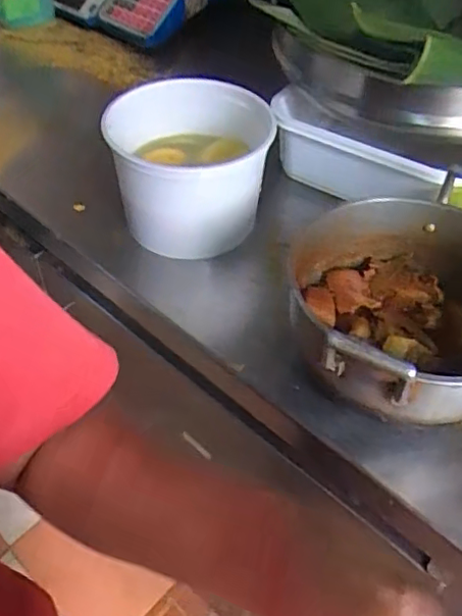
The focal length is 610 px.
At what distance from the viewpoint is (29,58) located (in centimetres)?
89.1

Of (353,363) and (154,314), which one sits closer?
(353,363)

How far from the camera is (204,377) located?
56.6cm

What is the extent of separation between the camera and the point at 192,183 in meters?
0.53

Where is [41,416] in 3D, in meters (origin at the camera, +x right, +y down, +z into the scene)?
(-0.094, 0.054, 0.305)

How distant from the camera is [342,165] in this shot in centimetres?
63.9

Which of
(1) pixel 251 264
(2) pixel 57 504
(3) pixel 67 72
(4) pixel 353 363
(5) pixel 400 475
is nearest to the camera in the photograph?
(2) pixel 57 504

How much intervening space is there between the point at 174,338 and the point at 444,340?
0.24 meters

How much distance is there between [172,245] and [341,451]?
249mm

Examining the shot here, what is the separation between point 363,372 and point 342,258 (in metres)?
0.17

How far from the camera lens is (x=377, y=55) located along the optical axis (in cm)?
50.9

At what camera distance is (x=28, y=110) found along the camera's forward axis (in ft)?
2.80

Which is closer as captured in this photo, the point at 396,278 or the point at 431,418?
the point at 431,418

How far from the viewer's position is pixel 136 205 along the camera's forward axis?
0.57m

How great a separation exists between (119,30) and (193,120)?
36.1cm

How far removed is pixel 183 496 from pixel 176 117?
0.46 metres

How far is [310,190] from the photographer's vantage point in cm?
70.4

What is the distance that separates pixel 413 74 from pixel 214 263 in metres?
0.25

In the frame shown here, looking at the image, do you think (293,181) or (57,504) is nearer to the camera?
(57,504)

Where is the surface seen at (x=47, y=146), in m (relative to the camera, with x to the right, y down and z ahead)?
(-0.252, -0.222, 0.825)

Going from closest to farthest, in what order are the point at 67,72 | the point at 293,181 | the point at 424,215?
the point at 424,215, the point at 293,181, the point at 67,72

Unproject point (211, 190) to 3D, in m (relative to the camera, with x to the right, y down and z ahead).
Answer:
(-0.017, -0.103, 0.531)

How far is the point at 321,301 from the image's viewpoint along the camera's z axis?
526 millimetres
